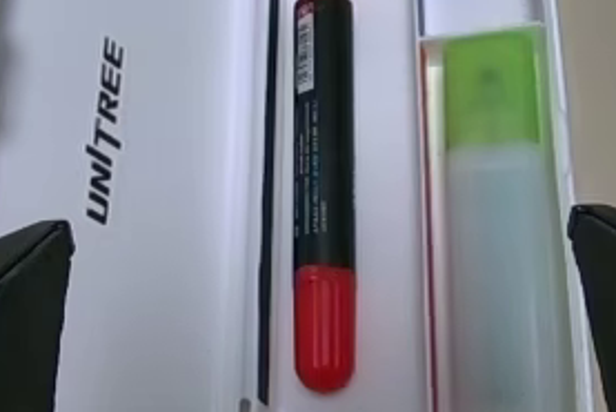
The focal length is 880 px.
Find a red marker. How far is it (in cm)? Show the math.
Location: (323, 10)
Endpoints: (294, 188), (352, 188)
Size in the image = 352 - 294 = 58 px
Actual size ≈ 1.6 cm
Depth = focal length × actual size / size in the image = 880 × 1.6 / 58 = 24.3 cm
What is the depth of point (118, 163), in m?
0.236
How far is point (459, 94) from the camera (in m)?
0.249
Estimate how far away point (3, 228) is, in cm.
20.7
